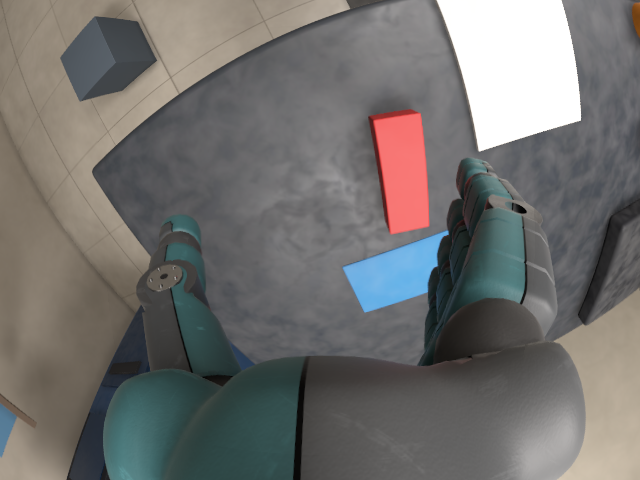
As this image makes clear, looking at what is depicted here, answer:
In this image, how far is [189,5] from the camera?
2.597ft

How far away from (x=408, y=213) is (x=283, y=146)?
17.6 centimetres

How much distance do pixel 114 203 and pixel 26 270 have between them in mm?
1754

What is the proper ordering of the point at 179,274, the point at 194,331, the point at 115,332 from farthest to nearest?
the point at 115,332
the point at 179,274
the point at 194,331

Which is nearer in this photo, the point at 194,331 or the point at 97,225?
the point at 194,331

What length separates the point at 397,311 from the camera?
48.8cm

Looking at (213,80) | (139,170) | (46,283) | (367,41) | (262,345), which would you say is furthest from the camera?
(46,283)

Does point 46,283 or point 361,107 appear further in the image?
point 46,283

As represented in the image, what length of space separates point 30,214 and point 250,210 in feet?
6.876

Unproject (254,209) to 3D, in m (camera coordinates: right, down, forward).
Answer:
(-0.090, -0.042, 0.367)

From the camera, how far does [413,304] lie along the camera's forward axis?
0.478 m

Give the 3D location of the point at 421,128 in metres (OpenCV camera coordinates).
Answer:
(0.112, -0.123, 0.271)

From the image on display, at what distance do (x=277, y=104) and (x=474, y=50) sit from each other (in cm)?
24.9

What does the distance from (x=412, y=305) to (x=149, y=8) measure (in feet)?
5.125

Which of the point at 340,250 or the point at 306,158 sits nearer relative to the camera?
the point at 306,158

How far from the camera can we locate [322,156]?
32.6 centimetres

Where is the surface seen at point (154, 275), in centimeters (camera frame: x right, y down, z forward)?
(-7.6, 1.6, 10.9)

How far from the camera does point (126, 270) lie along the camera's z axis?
1.640 meters

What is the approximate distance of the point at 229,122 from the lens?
29.9 centimetres

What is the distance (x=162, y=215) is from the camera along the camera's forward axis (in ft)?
1.213

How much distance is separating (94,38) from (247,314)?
46.07 inches

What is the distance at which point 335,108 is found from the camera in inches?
11.52

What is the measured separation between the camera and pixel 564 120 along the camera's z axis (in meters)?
0.266
